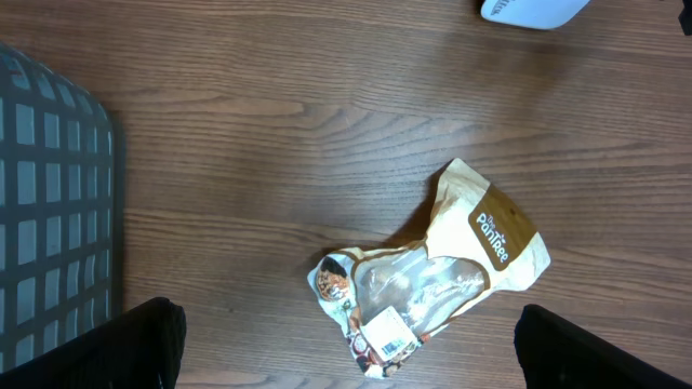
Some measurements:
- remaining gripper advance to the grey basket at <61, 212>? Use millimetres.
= 139
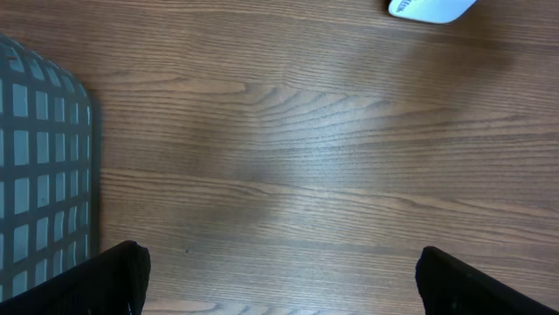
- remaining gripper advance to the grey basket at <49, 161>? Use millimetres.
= 142
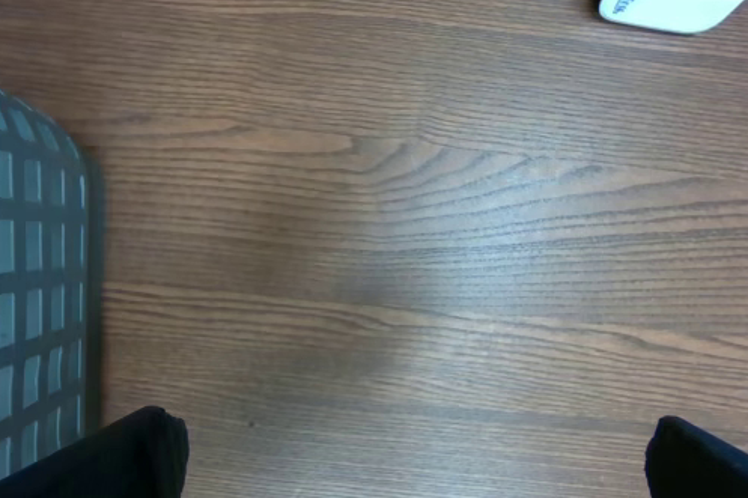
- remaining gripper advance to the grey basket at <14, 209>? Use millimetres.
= 154
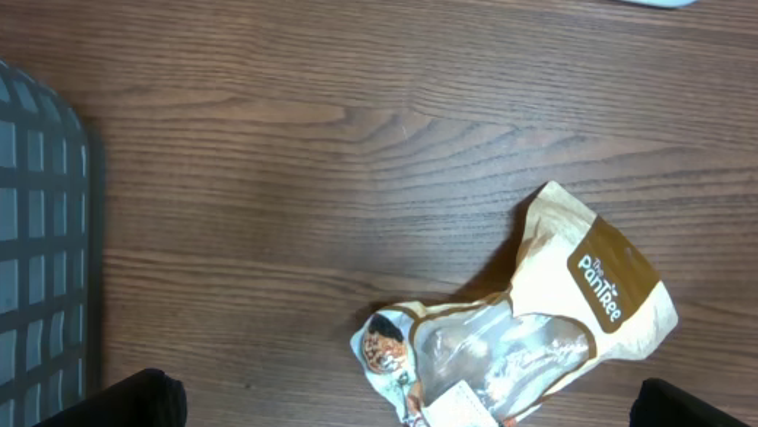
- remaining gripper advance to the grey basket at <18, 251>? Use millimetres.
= 139
